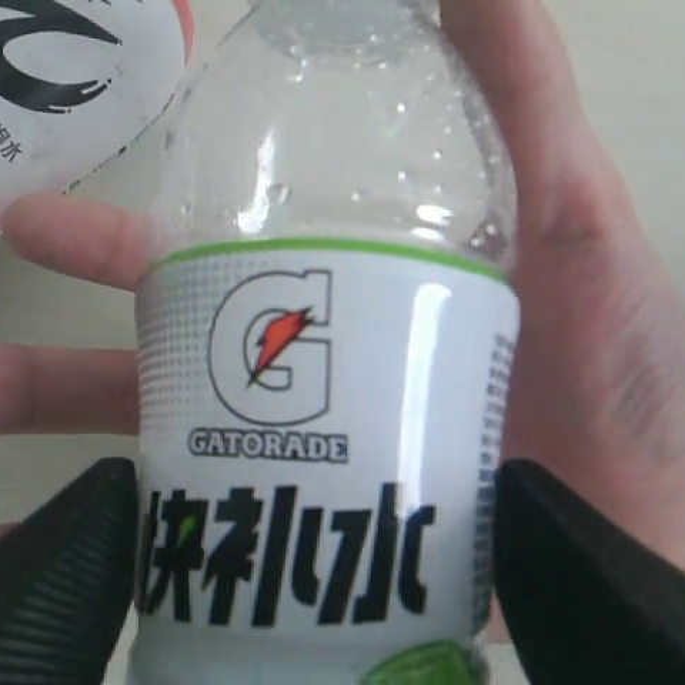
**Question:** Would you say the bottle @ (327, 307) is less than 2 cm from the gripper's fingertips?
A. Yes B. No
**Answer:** B.

